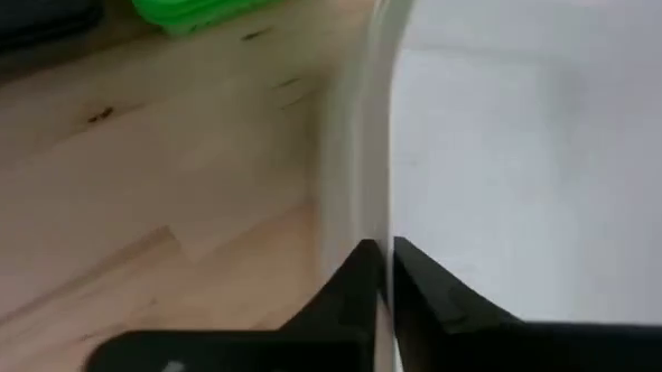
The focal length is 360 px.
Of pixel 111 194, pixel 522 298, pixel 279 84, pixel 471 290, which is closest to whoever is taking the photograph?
pixel 471 290

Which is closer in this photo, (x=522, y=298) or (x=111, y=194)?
(x=111, y=194)

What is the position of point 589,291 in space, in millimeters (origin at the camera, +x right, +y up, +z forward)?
(167, -68, 227)

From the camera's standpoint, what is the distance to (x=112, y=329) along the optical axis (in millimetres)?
158

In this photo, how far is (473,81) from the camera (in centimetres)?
20.3

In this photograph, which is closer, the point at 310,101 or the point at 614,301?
the point at 310,101

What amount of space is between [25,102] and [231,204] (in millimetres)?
89

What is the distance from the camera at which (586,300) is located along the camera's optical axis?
22.6 cm

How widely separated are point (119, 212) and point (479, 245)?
186 millimetres

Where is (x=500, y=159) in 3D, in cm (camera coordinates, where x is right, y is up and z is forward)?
(9.9, 1.5, 21.0)

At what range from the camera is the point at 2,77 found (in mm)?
141

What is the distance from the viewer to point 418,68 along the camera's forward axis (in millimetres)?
193

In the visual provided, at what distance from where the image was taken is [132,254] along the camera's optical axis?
16.1 centimetres

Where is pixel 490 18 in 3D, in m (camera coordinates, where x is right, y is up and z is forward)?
(0.087, 0.091, 0.196)

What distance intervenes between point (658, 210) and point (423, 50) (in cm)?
19.4

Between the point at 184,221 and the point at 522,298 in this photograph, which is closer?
the point at 184,221

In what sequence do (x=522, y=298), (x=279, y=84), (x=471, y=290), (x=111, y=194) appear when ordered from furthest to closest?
(x=522, y=298), (x=279, y=84), (x=111, y=194), (x=471, y=290)

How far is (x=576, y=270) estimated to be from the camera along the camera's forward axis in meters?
0.225

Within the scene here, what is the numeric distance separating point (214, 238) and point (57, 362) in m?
0.079

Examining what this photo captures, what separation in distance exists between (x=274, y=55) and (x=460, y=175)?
0.119 m

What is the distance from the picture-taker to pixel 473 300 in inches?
2.61

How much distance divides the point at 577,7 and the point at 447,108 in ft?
0.323

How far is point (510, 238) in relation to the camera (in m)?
0.211
